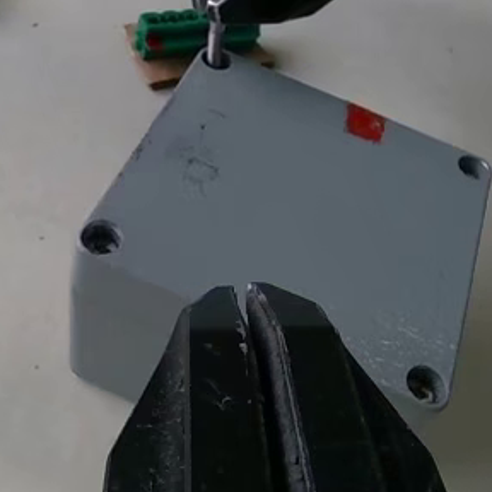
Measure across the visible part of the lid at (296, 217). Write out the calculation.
Physical size ≈ 7.6 cm
Edge pixels: (139, 147), (468, 294)
Apparent size = sqrt((468 - 139)^2 + (294 - 147)^2) = 360 px
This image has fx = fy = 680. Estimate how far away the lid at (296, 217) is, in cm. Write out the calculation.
Depth = focal length * physical size / apparent size = 680 * 7.6 / 360 = 14.4 cm
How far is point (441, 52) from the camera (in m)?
0.275
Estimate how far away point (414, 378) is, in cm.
12.6
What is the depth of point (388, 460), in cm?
6.4
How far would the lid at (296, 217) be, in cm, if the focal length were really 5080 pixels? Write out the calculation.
Depth = focal length * physical size / apparent size = 5080 * 7.6 / 360 = 107.2 cm
